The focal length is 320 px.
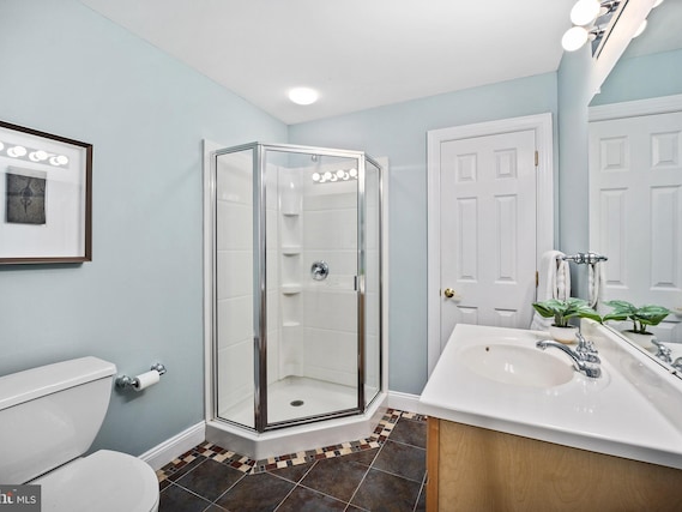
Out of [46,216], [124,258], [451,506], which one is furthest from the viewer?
[124,258]

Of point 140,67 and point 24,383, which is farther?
point 140,67

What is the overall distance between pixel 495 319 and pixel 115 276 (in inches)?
87.2

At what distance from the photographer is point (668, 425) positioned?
756mm

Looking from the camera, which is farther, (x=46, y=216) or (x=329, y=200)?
(x=329, y=200)

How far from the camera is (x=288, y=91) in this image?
7.46 ft

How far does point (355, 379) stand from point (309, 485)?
730 mm

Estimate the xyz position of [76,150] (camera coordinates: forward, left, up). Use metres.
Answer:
(1.41, 1.15, 0.46)

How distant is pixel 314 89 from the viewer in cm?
224

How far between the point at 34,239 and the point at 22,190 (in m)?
0.19

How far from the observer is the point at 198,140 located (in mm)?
1990

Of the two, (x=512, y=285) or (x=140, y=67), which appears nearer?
(x=140, y=67)

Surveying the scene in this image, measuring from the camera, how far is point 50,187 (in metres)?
1.33

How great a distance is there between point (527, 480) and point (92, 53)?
89.9 inches

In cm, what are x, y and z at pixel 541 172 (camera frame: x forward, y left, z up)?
(201, -125, 52)

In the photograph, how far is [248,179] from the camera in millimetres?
1986

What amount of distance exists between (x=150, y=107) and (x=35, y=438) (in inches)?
60.7

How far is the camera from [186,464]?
5.92ft

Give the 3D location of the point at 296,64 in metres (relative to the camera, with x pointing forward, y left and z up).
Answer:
(1.96, 0.27, 1.16)

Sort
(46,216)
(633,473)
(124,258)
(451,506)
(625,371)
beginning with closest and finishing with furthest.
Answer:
(633,473) → (451,506) → (625,371) → (46,216) → (124,258)

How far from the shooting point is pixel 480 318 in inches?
85.7

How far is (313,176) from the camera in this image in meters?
2.37

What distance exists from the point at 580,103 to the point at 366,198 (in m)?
1.24
